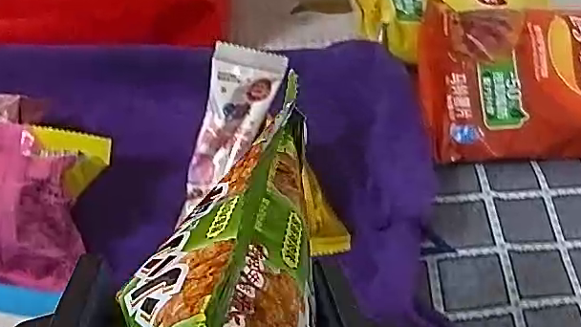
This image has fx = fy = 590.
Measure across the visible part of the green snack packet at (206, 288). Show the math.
True size ≈ 3.4 cm
Opposite edges: (117, 297), (312, 279)
Size in pixels = sqrt((312 - 117)^2 + (297 - 279)^2) = 196 px
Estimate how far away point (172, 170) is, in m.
0.363
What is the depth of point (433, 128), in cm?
33.7
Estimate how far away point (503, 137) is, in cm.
32.7
